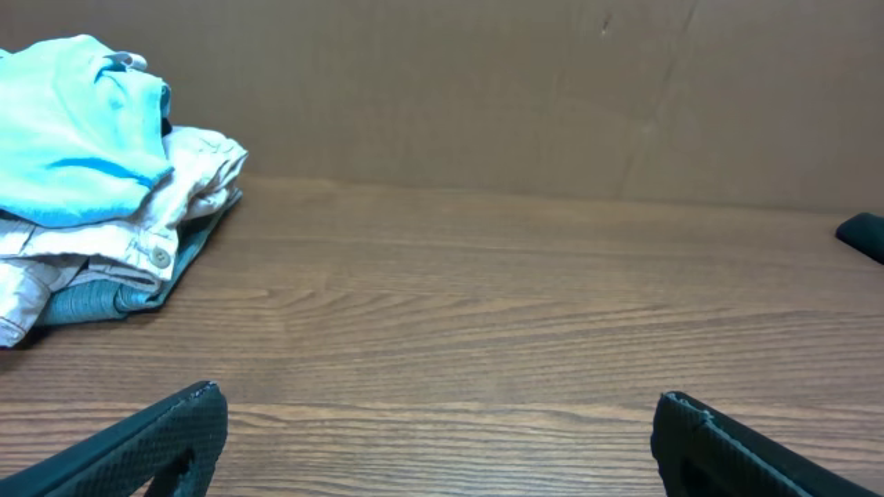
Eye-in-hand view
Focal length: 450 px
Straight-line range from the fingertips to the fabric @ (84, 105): 37.2 centimeters.
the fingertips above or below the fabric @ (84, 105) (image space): Below.
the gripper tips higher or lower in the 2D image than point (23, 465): Higher.
